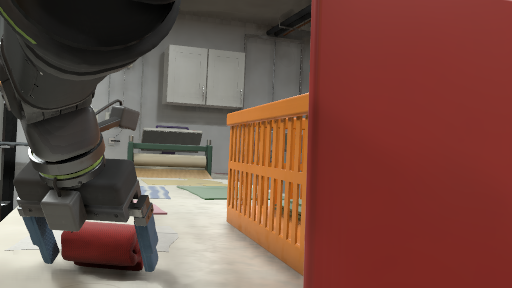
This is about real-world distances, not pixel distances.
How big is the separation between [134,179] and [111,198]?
3.8 cm

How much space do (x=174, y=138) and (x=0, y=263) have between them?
14.768ft

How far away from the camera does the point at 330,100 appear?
285 mm

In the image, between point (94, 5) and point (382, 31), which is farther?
point (382, 31)

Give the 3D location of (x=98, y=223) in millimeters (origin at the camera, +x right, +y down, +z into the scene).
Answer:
(-186, 94, 579)

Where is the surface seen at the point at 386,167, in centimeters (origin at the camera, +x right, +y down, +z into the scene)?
(7.9, 1.4, 29.6)

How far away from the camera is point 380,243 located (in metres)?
0.293

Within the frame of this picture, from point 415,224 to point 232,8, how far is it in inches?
201.09

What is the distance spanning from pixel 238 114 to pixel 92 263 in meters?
0.405

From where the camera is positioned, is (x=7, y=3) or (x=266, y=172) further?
(x=266, y=172)

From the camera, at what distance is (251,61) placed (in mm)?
5752

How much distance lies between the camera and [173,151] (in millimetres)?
5164

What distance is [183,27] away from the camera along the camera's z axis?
5492 millimetres

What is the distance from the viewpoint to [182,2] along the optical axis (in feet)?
16.549

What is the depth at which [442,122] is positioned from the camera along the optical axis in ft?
1.018

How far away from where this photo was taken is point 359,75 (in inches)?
11.49

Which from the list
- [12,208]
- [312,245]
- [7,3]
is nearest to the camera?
[7,3]

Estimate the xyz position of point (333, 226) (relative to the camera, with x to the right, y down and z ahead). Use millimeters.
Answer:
(45, 48, 283)

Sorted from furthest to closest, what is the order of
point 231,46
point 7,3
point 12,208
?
point 231,46
point 12,208
point 7,3

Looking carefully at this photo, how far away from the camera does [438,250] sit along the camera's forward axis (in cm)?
30.6

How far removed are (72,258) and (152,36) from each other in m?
0.429

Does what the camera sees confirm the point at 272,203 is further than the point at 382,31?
Yes

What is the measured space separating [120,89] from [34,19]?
208.59 inches
